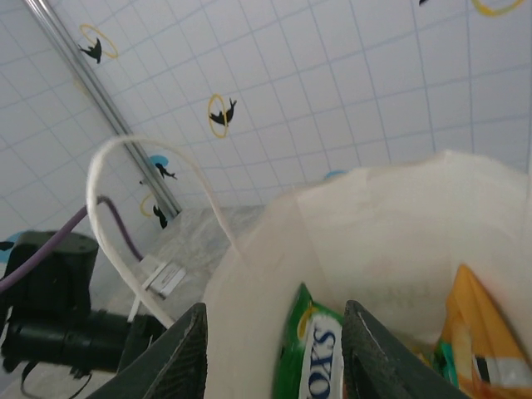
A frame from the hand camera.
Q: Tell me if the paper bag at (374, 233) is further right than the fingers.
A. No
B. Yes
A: B
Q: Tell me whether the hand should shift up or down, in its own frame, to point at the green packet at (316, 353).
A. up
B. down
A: B
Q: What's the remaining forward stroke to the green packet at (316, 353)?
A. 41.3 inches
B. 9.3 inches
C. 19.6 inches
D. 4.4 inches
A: D
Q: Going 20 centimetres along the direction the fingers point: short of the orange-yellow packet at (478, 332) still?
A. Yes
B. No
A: B
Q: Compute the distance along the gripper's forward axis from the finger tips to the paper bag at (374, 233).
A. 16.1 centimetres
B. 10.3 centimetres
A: A
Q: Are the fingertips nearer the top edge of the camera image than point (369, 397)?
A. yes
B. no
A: A
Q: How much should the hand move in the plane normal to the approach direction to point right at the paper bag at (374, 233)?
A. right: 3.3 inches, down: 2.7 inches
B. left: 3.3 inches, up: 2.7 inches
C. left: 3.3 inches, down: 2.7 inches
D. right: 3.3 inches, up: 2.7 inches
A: A
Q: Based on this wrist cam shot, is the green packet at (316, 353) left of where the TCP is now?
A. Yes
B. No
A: B
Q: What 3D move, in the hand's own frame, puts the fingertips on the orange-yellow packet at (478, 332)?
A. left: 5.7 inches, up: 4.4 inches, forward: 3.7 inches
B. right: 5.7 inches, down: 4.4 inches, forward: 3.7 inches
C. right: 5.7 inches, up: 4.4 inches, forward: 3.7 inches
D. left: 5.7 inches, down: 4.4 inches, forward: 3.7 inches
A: B
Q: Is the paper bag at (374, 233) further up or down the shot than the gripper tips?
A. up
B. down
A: A
